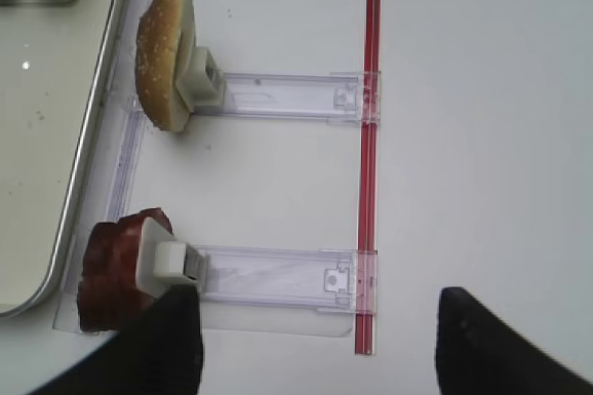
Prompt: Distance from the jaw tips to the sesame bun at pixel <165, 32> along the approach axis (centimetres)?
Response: About 19.2 cm, forward only.

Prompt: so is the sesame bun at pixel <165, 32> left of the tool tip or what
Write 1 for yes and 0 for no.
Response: 1

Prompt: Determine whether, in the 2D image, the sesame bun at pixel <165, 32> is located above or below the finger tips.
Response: The sesame bun at pixel <165, 32> appears above the finger tips in the 2D image.

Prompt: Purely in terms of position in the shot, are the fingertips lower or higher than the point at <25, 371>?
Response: In the shot, the fingertips appear higher than the point at <25, 371>.

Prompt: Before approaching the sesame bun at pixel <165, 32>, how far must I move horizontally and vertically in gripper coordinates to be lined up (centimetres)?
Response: You'd move 8.4 cm left and 5.1 cm up.

